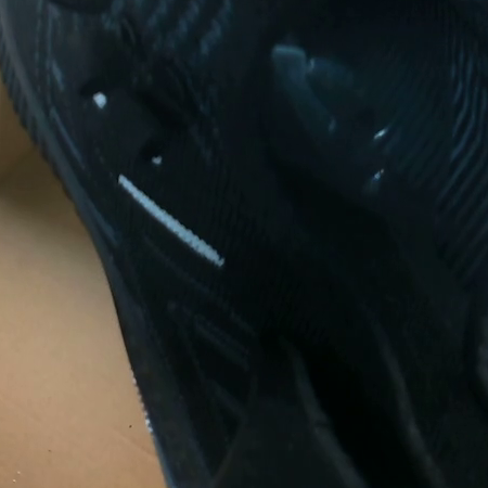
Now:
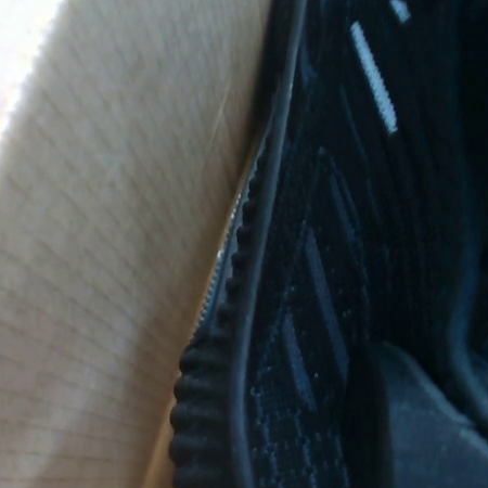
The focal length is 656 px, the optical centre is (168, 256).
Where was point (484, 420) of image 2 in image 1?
on the gripper
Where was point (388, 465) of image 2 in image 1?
on the gripper
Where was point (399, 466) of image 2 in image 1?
on the gripper
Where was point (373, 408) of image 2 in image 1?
on the gripper
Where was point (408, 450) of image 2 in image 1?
on the gripper
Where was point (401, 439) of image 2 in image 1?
on the gripper
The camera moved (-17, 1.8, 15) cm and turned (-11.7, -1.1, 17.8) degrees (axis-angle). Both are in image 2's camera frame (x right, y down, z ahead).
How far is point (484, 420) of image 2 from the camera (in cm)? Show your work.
Match in image 1: it moves with the camera, so can't triangulate
Depth: about 9.0 cm
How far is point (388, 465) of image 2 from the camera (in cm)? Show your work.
Match in image 1: it moves with the camera, so can't triangulate
Depth: about 7.2 cm
